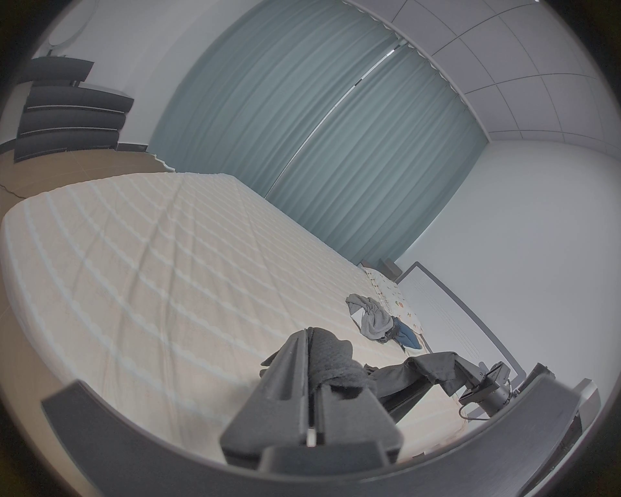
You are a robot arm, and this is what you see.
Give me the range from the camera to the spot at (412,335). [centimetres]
Around 77.1 cm.
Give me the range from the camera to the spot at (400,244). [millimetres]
Around 1884 mm.
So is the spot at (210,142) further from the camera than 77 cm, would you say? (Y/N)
Y.
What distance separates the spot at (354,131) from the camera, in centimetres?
Around 140.0 cm.
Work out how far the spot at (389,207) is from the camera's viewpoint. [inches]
Around 67.2 in.
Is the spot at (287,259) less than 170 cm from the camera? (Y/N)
Y.
